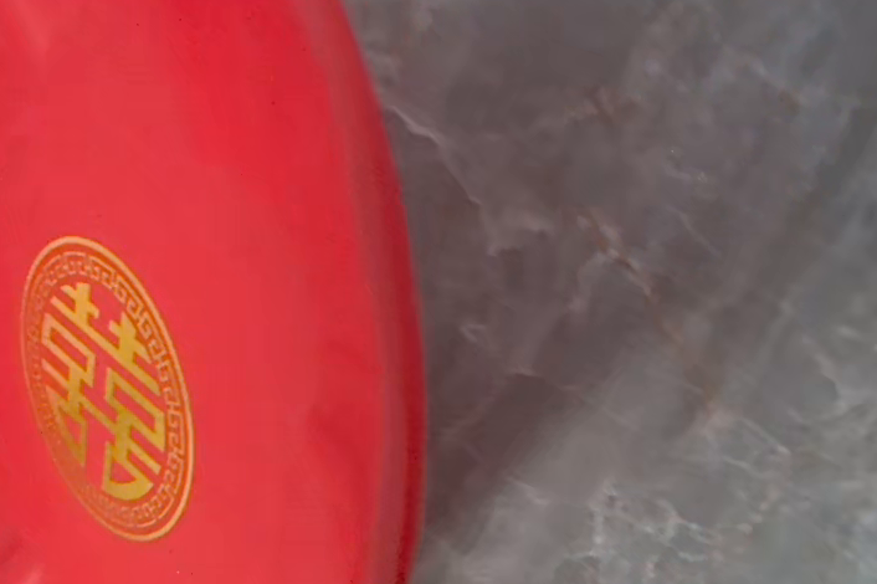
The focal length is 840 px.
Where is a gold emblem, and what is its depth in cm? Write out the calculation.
Pixel: (101, 362)
Opposite edges: (68, 236), (144, 539)
Apparent size = √((144 − 68)² + (539 − 236)²) = 312 px
Physical size ≈ 6.0 cm
Depth = focal length × physical size ÷ apparent size = 840 × 6.0 ÷ 312 = 16.2 cm
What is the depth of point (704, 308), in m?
0.151
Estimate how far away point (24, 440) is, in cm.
19.7
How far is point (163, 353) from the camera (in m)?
0.154
